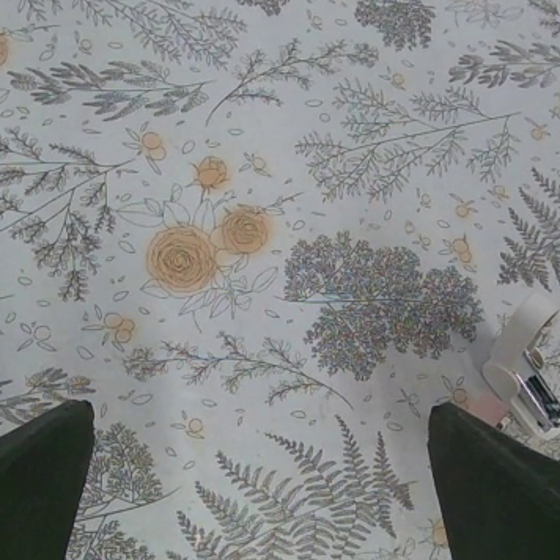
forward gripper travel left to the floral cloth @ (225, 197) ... 21 cm
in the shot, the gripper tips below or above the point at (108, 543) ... above
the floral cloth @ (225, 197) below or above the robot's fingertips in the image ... above
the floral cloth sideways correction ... left: 2 cm
